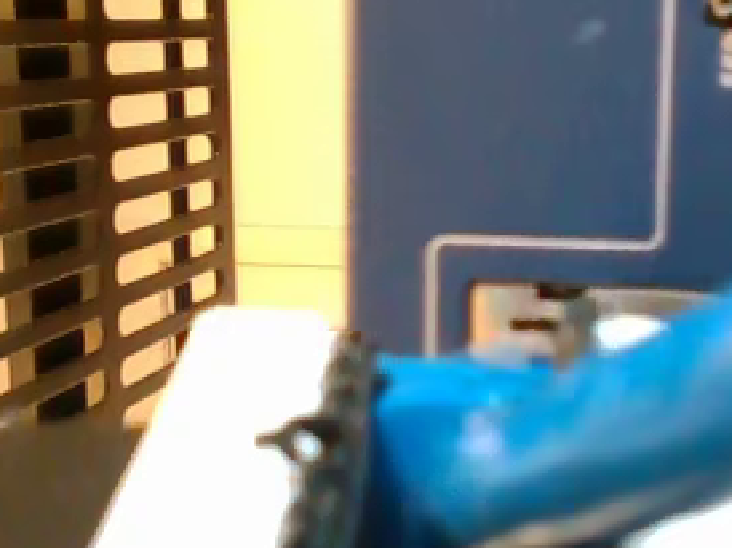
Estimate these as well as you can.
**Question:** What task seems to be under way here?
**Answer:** Unclear, perhaps handling something near a blue panel

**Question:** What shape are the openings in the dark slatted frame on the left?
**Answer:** Rounded rectangles

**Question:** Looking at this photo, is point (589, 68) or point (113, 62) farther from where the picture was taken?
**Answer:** point (113, 62)

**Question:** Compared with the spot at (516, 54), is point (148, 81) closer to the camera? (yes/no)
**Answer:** no

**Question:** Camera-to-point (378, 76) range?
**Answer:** about 11.5 cm

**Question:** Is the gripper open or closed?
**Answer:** I can't tell from this photo, because the gripper's jaws aren't clearly visible.

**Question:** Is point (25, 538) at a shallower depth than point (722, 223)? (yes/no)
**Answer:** yes

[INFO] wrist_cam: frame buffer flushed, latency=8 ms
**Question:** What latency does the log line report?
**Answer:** 8 ms

